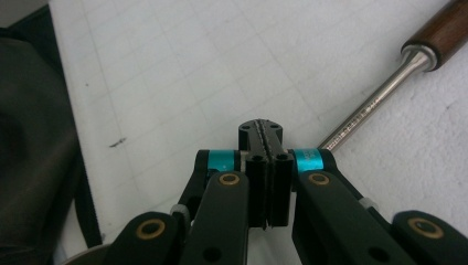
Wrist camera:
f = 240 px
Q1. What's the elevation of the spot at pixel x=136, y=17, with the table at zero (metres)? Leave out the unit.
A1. 0.000

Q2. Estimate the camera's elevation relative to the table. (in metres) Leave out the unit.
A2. 0.112

